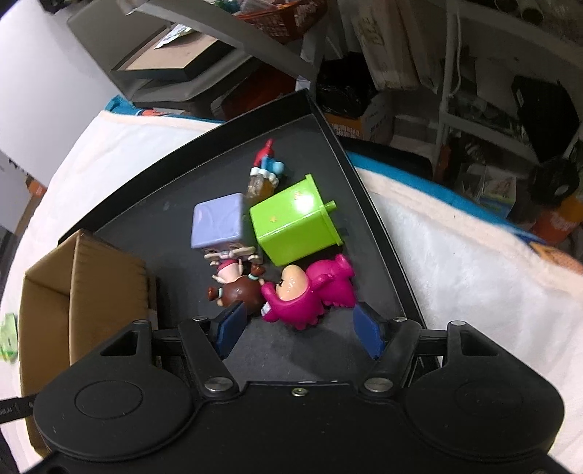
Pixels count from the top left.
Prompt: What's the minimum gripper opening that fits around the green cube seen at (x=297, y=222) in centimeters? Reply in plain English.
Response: Measured across, the green cube seen at (x=297, y=222) comes to 5.4 cm.

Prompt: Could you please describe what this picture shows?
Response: A black gripper is positioned over a dark surface holding colourful blocks and small toy figures, with a cardboard box to the left and a cluttered area in the background.

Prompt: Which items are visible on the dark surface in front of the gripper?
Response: A green cube, a lavender block, and several small figurines.

